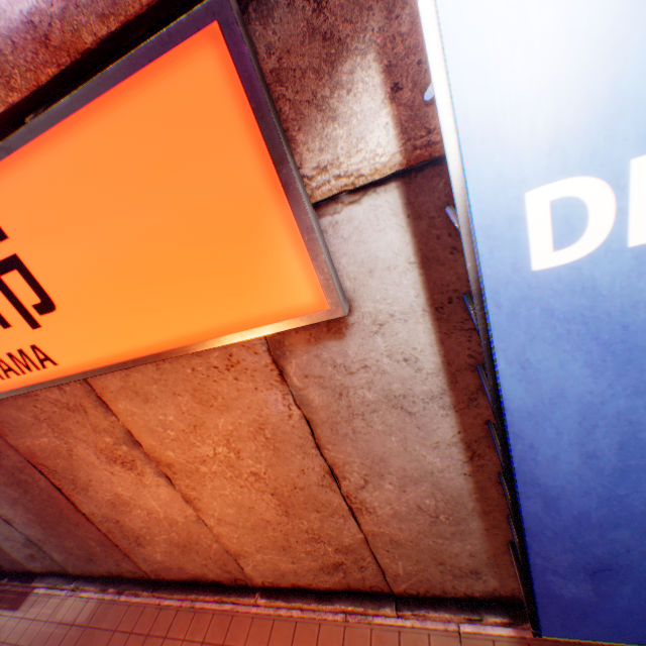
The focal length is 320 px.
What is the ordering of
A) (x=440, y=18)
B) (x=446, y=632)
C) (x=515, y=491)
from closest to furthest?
(x=440, y=18) < (x=515, y=491) < (x=446, y=632)

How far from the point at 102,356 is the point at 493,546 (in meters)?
4.04

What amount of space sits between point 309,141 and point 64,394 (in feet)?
11.4

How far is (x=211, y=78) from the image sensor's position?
5.17ft

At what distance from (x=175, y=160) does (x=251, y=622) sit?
5.76 meters

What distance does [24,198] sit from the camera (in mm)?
2109

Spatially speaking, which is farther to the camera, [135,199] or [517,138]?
[135,199]

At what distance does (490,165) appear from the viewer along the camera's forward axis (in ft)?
3.57

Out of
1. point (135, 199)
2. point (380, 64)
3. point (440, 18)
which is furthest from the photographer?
point (135, 199)

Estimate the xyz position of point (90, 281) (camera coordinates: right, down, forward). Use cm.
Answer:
(-169, -30, 234)

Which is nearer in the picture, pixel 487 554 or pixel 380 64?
pixel 380 64

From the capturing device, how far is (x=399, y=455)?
2.80 m

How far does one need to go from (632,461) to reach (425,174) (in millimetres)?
1755

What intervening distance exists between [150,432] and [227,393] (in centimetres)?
119

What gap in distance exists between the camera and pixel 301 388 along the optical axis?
265cm

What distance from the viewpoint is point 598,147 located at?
3.32 feet

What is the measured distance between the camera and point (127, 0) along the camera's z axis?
1444 millimetres

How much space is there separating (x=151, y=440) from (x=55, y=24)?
3.32 metres

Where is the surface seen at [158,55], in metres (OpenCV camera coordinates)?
(-0.80, -1.30, 1.57)

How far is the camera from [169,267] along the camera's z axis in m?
2.16

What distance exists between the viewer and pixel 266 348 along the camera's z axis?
2.54m

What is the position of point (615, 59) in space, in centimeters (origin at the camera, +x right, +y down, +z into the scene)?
(82, -74, 91)

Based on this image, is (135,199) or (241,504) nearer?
(135,199)
